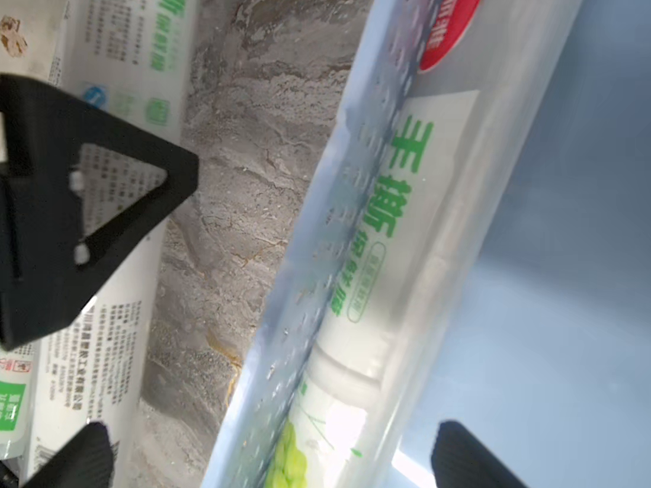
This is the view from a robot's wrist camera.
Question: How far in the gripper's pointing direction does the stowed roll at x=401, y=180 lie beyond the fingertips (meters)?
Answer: Approx. 0.081 m.

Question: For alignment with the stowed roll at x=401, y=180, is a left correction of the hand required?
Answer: No.

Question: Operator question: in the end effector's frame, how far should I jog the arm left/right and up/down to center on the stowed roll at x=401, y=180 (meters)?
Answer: Right: 0.046 m, up: 0.033 m.

